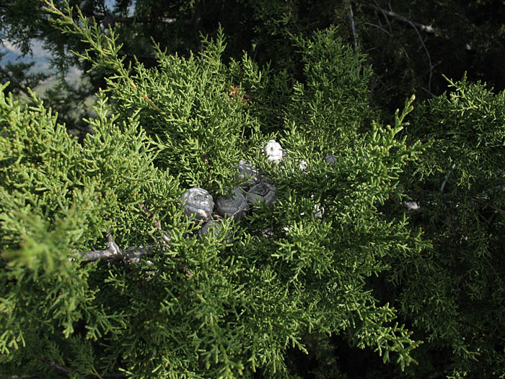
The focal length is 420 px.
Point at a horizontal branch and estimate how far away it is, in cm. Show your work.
Location: (405, 19)
Edges: (369, 4), (436, 32)
Size in the image = sqrt((436 - 369)**2 + (32 - 4)**2) = 73 px
Physical size ~ 10.0 cm
Distance from the camera = focal length * physical size / size in the image = 420 * 10.0 / 73 = 57.5 cm
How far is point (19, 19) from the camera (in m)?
0.492
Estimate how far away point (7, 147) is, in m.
0.283
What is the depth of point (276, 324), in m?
0.303
